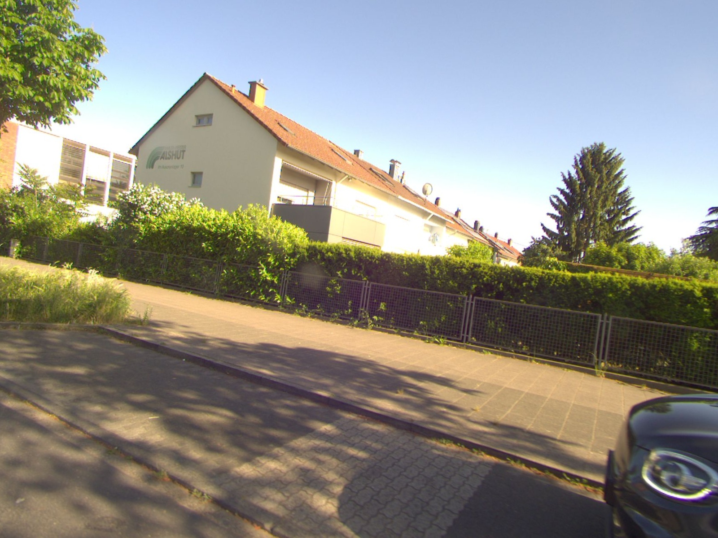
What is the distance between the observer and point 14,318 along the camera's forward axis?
681 centimetres

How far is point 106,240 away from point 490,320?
14.2 metres

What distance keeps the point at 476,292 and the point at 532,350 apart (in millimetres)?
1580

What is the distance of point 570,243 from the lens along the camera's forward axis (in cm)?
4467

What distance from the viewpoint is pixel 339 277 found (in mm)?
10985

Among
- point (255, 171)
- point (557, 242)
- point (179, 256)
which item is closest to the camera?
point (179, 256)

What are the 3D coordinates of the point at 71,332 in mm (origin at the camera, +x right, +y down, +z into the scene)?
(-4452, 947, 6880)

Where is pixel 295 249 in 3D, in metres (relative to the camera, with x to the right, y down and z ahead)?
(-1.68, -0.50, 11.80)

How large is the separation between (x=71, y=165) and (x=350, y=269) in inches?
1554

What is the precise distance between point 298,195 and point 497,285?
14.1 meters

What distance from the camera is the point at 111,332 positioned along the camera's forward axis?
6.98 metres

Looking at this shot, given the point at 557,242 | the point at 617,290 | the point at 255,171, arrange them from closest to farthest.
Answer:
the point at 617,290 < the point at 255,171 < the point at 557,242

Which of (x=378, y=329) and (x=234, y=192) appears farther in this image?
(x=234, y=192)

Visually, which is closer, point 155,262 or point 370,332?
point 370,332

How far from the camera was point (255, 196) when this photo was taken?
1888cm

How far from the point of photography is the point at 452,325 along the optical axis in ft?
31.3

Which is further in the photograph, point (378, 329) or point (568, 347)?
point (378, 329)

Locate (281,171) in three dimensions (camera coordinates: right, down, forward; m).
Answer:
(-3.48, -4.20, 20.07)

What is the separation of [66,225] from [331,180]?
1158 cm

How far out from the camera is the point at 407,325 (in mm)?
10105

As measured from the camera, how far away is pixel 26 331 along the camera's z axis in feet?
21.8

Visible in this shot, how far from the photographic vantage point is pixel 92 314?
748cm

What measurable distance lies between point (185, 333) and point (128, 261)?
9.46m
